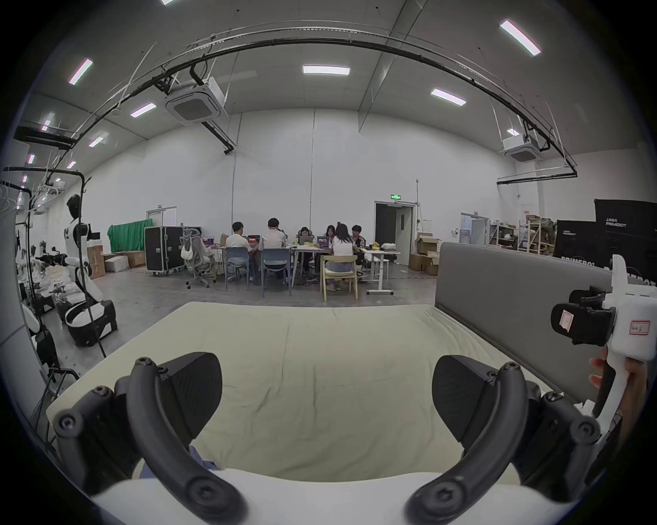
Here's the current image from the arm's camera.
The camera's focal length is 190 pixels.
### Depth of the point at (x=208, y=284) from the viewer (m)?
Roughly 3.35 m.

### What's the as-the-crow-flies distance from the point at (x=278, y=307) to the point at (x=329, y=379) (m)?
Roughly 0.81 m.

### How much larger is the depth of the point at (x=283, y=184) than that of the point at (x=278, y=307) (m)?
Roughly 4.34 m.

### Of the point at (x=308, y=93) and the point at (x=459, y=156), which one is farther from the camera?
The point at (x=459, y=156).

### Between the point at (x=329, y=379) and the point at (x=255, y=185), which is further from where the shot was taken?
The point at (x=255, y=185).

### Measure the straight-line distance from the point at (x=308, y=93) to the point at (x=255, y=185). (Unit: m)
Roughly 3.45 m.

